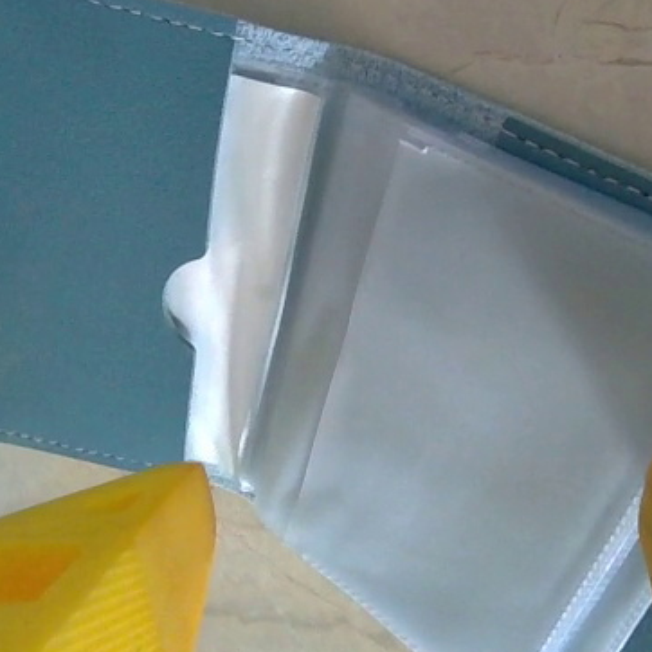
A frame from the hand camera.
The blue-teal case seen at (51, 99) would fall on which page of a book spread, left or right, if the image is printed as-is?

left

Is the blue-teal case seen at (51, 99) closer to the image's right edge than to its left edge?

no

